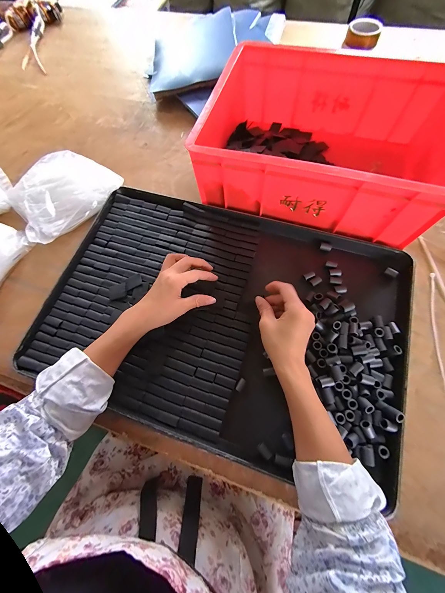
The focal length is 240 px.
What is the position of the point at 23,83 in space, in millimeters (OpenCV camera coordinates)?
(-607, -651, 720)

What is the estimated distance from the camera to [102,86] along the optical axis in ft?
2.24

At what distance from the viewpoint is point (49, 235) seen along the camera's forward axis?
1.524 feet

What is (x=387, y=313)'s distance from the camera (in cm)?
38.4

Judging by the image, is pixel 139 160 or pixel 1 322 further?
pixel 139 160

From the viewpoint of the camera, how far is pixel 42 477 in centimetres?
26.4

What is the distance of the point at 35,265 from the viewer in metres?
0.48

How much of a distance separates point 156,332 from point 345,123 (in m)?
0.58

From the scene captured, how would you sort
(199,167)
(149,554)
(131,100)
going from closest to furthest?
(149,554)
(199,167)
(131,100)

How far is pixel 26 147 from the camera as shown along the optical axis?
61.6 centimetres

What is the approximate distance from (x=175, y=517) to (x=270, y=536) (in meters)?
0.16

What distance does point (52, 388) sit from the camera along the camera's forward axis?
303 millimetres

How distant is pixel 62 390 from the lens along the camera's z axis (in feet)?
0.99

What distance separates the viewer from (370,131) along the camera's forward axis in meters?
0.50

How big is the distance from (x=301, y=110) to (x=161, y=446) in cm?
70.6

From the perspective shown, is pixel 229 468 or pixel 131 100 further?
pixel 131 100

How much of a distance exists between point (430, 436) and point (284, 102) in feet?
2.15

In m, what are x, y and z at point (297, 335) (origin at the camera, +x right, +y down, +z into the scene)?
(0.096, 0.050, 0.304)

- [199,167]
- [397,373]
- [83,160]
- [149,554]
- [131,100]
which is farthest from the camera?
[131,100]

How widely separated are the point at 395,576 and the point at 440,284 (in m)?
0.39

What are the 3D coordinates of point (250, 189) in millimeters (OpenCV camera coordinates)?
(48, -185, 407)

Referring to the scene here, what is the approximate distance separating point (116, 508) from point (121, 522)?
0.04 meters
